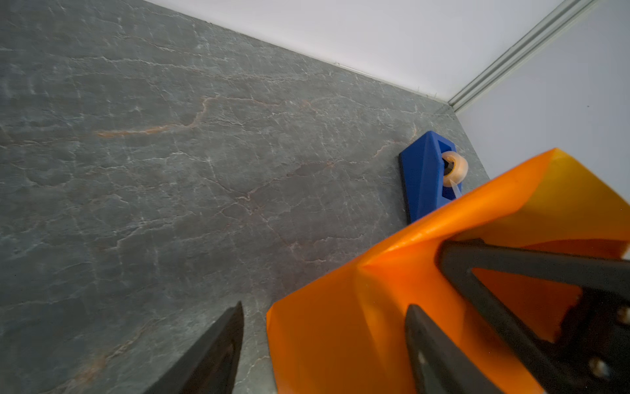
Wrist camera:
Distance from camera to the spot at (x=204, y=237): does it exceed 0.41m? Write 1 for yes and 0 for no.
Answer:
0
I need to know if the spot at (x=200, y=235) is closer than 0.4m to the camera. Write 1 for yes and 0 for no.
Answer:
1
From this vantage point, how far off is the spot at (x=273, y=106)?
Answer:
around 0.301m
I want to know how far the spot at (x=342, y=87) is from the spot at (x=398, y=23).
Answer:
around 0.163m
